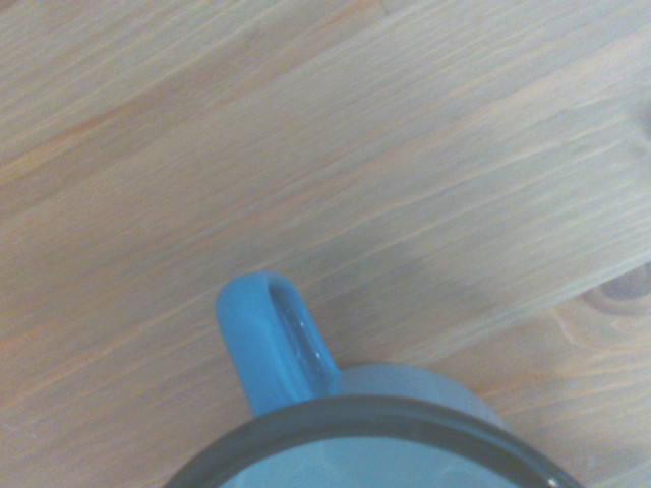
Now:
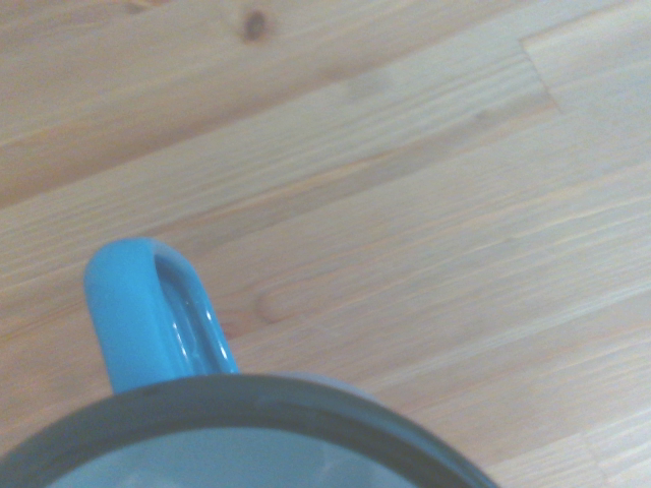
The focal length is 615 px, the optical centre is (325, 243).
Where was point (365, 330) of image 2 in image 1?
[65, 429]
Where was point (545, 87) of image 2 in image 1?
out of view
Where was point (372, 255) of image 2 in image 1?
[62, 307]
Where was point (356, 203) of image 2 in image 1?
[26, 220]
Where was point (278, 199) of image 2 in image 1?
out of view
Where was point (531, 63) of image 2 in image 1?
out of view
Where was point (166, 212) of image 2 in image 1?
out of view
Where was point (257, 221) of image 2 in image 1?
out of view
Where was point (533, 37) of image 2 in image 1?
out of view
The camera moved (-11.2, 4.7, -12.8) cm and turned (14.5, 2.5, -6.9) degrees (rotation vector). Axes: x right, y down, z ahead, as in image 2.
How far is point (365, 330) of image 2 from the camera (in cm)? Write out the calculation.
In image 1: (65, 429)
Lens distortion: small
Without the rotation = (65, 429) rotated by (-14.5, -2.5, 6.9) degrees = (-33, 582)
Disparity in x = -33 - 365 = -398 px
Pixels from centre = -33 - 325 = -358 px
Depth = (focal length × move right - pixels from centre × move ahead) / disparity = (615 × (-11.2) - (-358) × (-12.8)) / (-398) = (-6888 - 4582.4) / (-398) = -11470.4 / (-398) = 28.8 cm
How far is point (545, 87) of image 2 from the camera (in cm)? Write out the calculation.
In image 1: out of view, so can't triangulate
Depth by eye ≈ 31.3 cm
